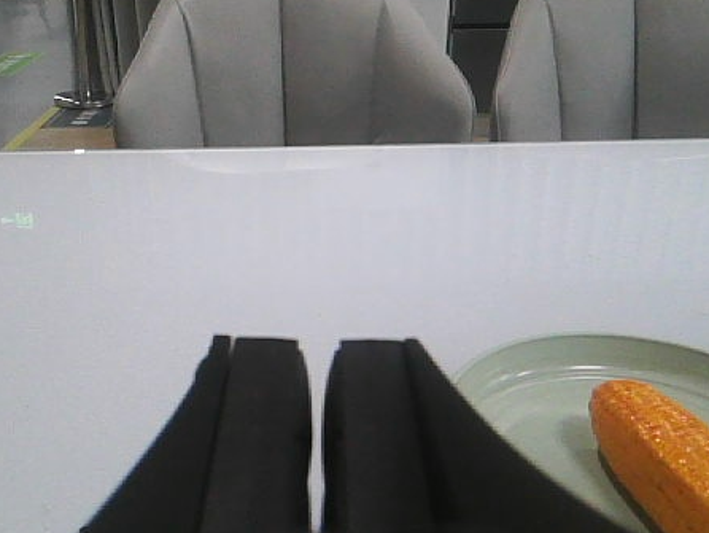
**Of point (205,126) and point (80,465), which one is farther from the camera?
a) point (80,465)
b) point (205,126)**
b

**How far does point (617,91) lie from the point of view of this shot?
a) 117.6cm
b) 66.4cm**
a

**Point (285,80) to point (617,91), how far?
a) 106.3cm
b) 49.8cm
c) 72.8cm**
b

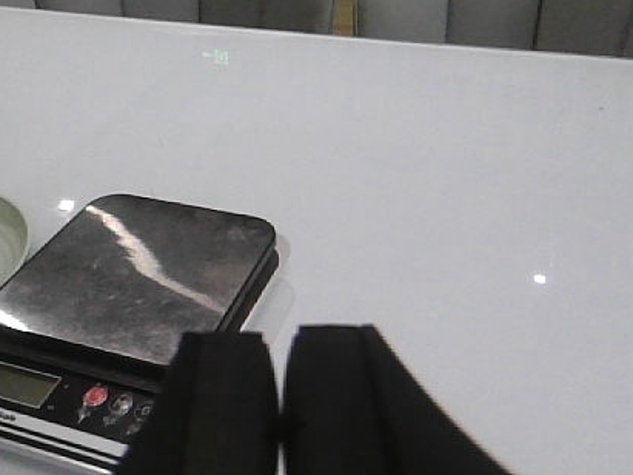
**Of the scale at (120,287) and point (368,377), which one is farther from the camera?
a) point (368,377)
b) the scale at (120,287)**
b

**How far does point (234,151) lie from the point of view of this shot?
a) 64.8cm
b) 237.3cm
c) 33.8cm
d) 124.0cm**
a

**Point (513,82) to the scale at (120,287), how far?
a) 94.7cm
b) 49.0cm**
b

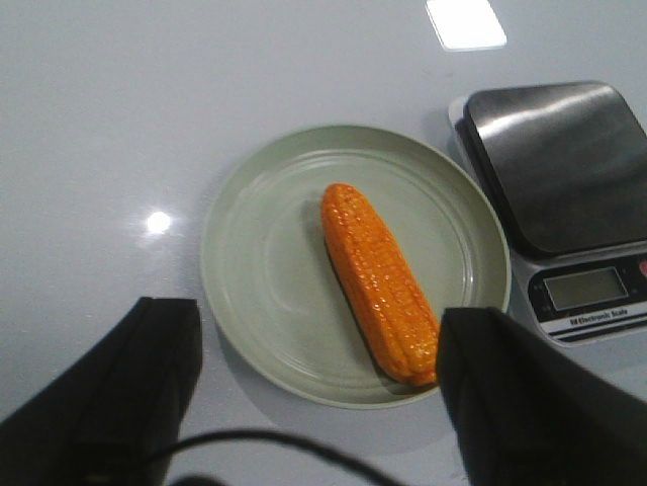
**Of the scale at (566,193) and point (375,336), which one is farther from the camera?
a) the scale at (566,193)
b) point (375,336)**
a

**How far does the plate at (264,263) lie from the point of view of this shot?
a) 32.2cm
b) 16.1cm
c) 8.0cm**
a

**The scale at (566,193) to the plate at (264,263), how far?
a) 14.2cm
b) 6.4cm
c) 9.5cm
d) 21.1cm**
d

